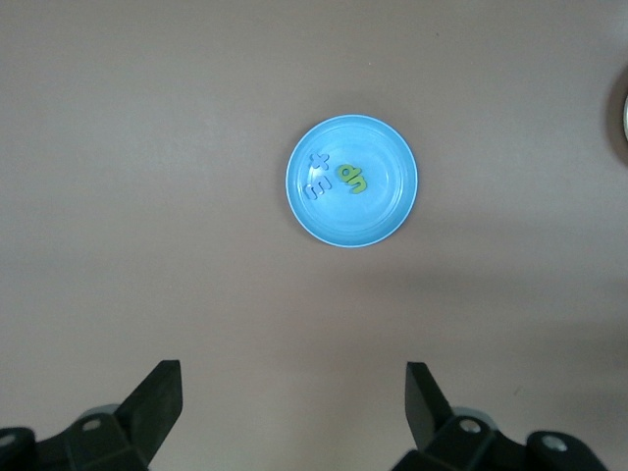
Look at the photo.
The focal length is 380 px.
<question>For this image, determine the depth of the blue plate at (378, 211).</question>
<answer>60.0 cm</answer>
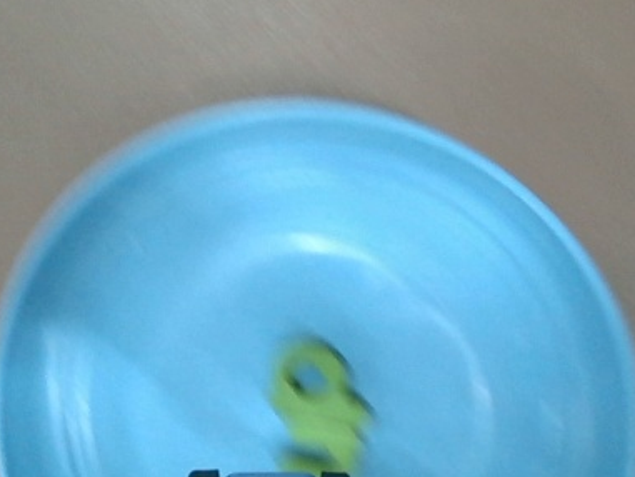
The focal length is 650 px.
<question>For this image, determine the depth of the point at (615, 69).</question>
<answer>19.6 cm</answer>
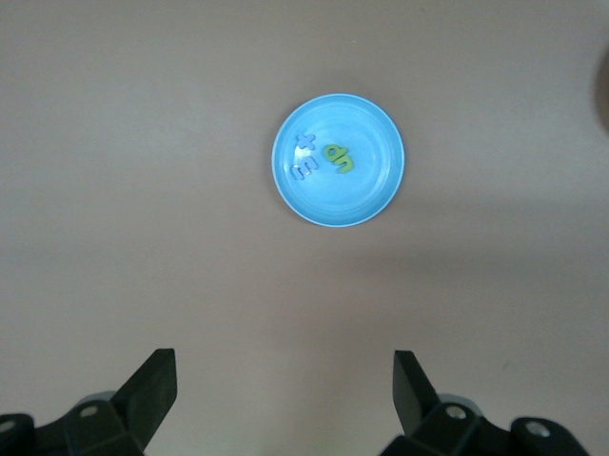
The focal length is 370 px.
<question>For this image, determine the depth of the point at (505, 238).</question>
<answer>60.5 cm</answer>
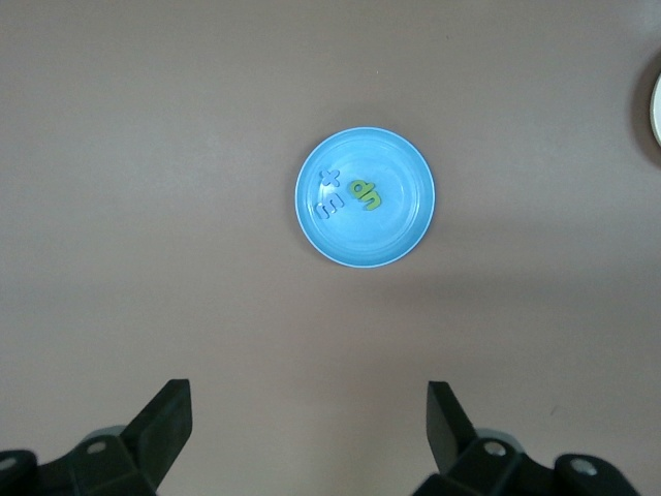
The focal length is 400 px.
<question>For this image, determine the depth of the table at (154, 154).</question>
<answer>58.8 cm</answer>
